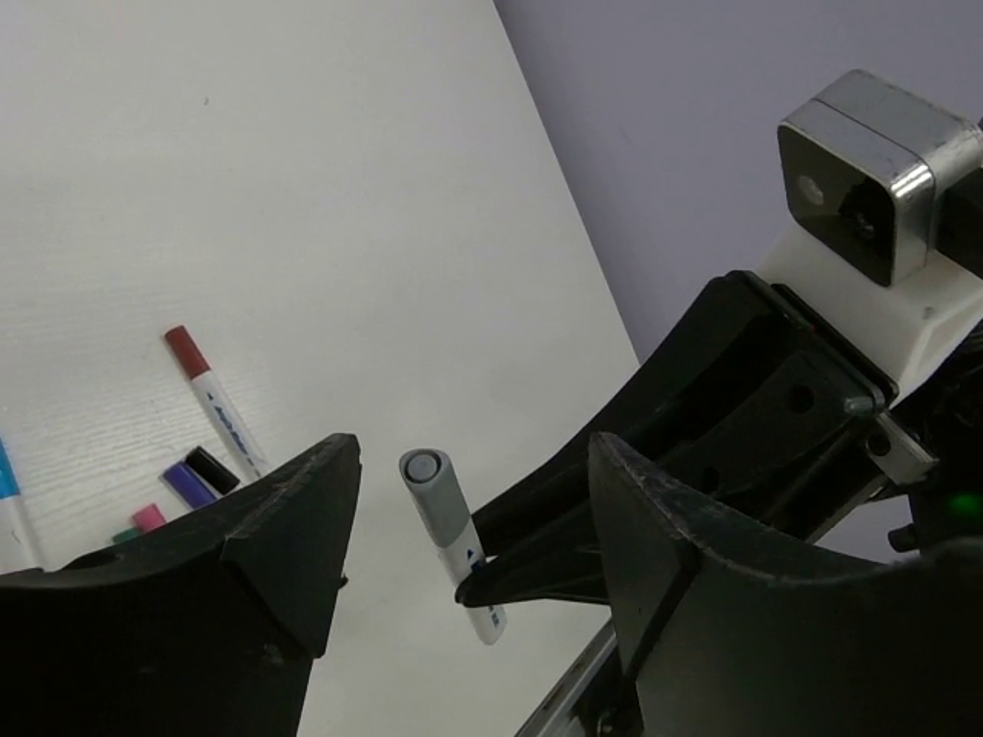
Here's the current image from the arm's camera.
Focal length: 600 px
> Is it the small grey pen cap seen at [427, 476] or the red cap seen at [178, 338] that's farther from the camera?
The red cap, it's more distant.
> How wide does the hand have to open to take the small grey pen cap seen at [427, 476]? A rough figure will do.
Close to 1 cm.
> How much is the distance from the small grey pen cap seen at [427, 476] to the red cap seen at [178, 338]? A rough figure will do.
I'd say 26 cm.
